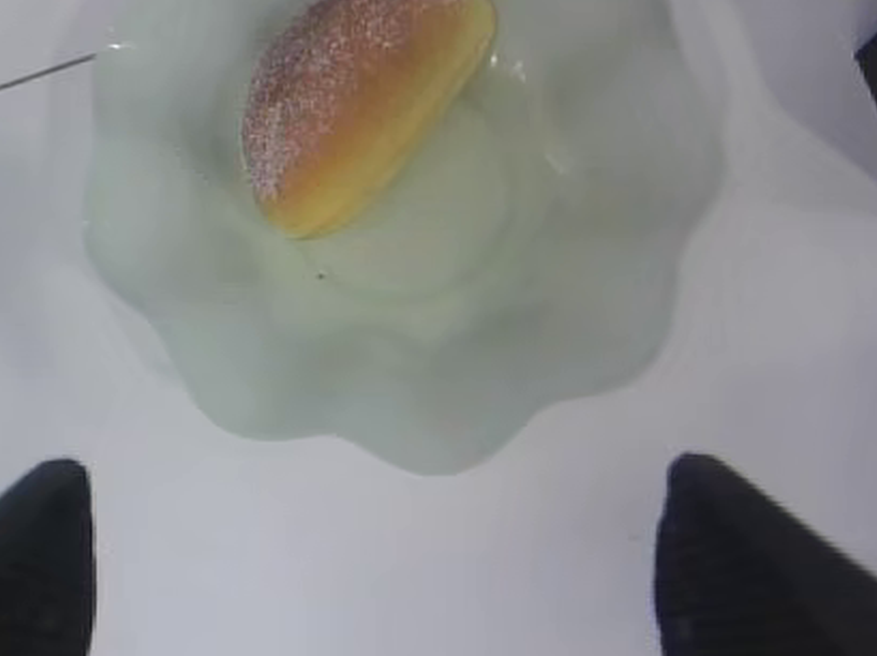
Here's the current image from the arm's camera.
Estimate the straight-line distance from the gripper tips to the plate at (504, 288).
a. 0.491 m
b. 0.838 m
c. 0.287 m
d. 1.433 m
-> c
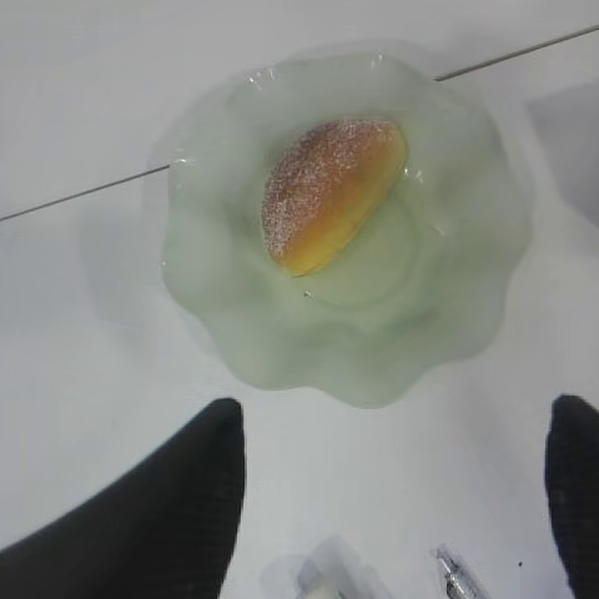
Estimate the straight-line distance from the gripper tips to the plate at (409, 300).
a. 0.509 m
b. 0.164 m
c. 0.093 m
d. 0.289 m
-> d
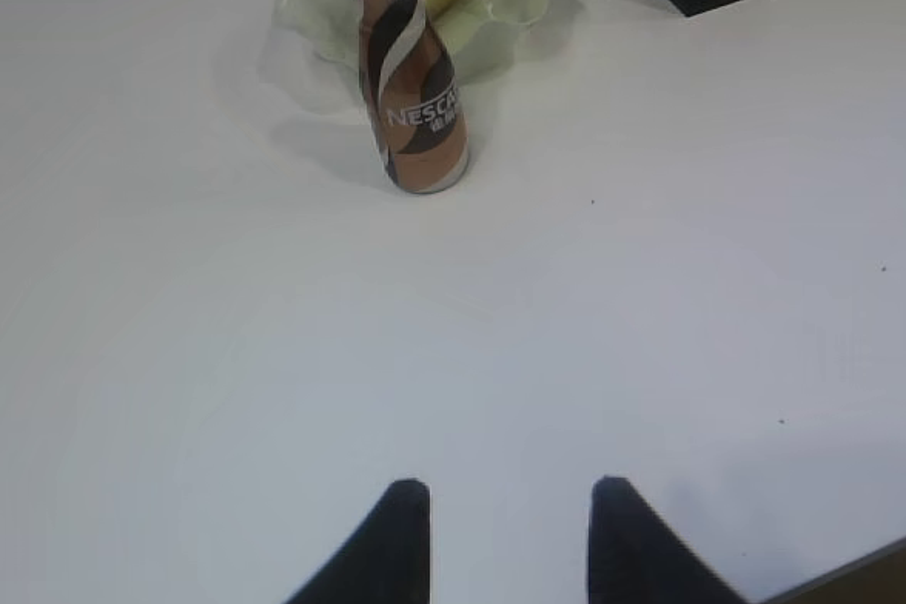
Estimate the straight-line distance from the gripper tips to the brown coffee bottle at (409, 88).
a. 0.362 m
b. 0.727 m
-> a
